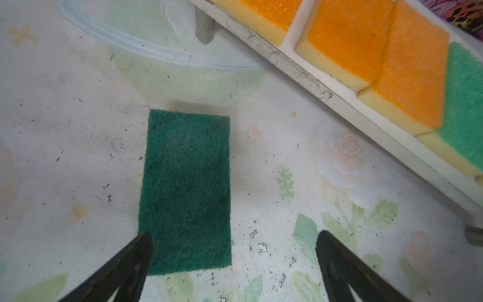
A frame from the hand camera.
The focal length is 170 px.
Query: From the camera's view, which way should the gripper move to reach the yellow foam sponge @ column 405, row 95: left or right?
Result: right
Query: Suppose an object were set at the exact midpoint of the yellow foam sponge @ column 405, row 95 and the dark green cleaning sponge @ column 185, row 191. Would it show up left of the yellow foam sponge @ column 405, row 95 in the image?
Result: yes
